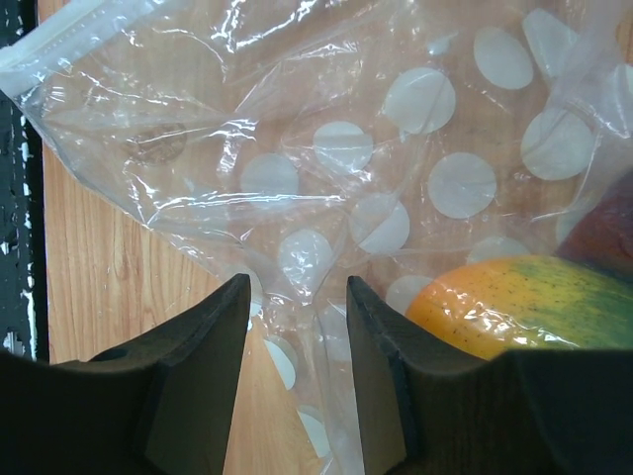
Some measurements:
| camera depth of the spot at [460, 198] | 17.5 centimeters |
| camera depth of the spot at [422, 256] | 18.2 centimeters |
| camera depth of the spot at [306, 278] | 19.7 centimeters |
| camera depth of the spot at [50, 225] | 23.4 centimeters |
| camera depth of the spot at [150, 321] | 22.2 centimeters |
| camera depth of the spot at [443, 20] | 17.0 centimeters |
